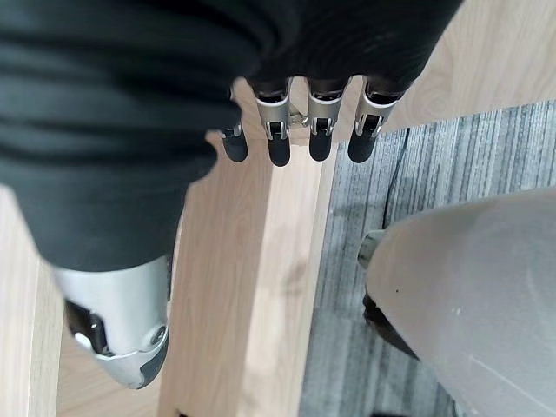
### For this image, is the camera closer to the spot at column 492, row 224 or not, when compared with the spot at column 484, row 71? Write 1 for yes and 0 for no.
1

### what depth is the spot at column 376, row 81 at
Roughly 102 mm

### Check whether the distance from the camera to the spot at column 367, row 139 exceeds 220 mm. Write 1 for yes and 0 for no.
0

### Which is more close to camera, the spot at column 345, row 360 or the spot at column 441, row 270?
The spot at column 441, row 270

